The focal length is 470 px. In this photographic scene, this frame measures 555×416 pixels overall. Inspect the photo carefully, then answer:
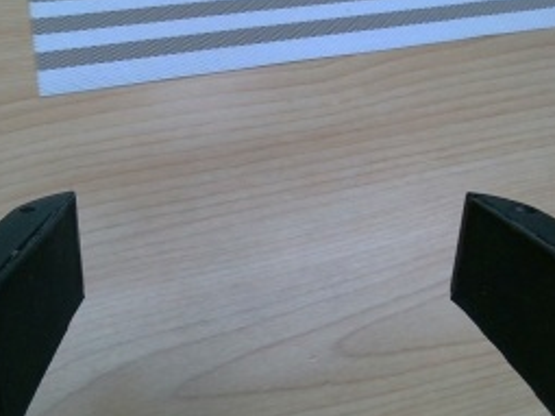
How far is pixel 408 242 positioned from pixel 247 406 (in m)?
0.079

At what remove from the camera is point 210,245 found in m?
0.157

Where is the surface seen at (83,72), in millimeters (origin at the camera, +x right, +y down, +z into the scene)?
(-80, -56, 184)

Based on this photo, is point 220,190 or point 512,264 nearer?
point 512,264

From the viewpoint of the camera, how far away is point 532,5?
26.8cm

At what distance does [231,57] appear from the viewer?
204 mm

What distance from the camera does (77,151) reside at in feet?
0.544

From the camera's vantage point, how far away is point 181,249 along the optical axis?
15.4 cm

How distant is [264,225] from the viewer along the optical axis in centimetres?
16.5

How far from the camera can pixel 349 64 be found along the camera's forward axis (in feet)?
0.709

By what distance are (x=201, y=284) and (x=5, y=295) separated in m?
0.088

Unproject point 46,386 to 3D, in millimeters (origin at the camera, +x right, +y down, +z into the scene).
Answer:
(-64, 50, 126)

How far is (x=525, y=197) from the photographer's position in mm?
194

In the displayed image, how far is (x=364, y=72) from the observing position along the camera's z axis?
0.703 feet

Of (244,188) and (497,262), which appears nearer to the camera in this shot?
(497,262)

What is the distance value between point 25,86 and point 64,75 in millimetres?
16

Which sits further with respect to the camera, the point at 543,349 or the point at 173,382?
the point at 173,382

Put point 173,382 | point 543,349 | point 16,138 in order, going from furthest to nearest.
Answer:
point 16,138 → point 173,382 → point 543,349

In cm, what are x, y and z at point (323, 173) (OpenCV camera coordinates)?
(1.7, -1.3, 18.1)

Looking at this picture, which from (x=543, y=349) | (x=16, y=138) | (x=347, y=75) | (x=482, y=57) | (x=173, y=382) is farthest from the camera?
(x=482, y=57)

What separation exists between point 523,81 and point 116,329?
21.0 centimetres

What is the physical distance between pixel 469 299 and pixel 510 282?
12 mm

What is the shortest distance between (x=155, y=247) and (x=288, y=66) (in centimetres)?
10.4
